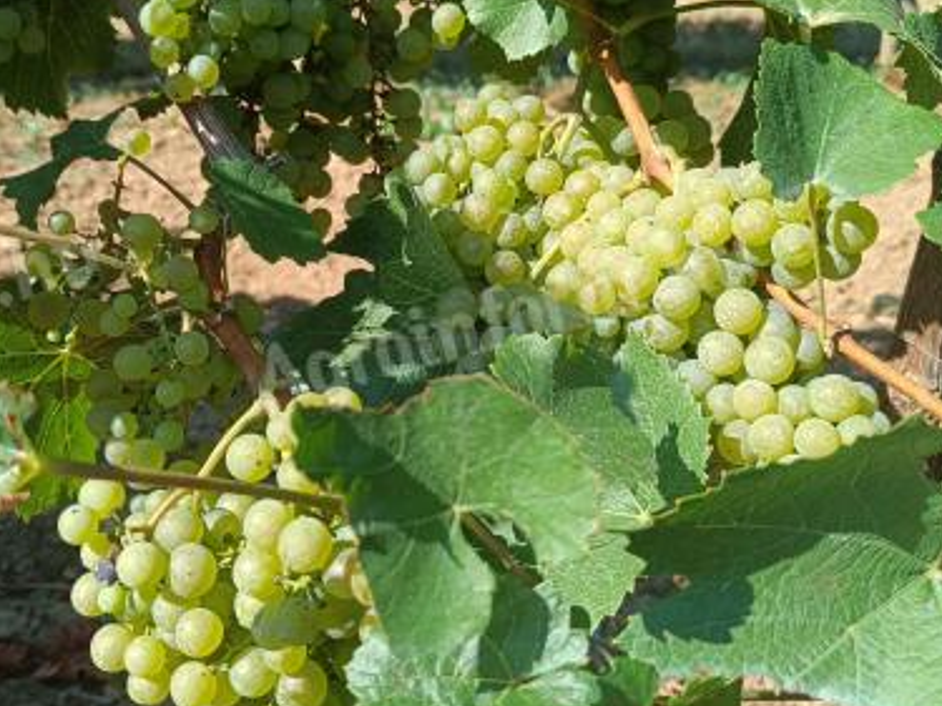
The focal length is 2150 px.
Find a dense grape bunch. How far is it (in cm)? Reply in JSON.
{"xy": [659, 262], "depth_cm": 66.2}
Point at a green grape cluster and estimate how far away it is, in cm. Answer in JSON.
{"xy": [237, 651], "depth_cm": 63.6}
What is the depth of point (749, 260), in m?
0.668
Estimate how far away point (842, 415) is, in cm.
62.5
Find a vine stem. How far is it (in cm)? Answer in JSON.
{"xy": [187, 483], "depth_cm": 55.5}
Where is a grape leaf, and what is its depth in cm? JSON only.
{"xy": [453, 503], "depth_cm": 53.9}
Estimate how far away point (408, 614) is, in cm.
52.9
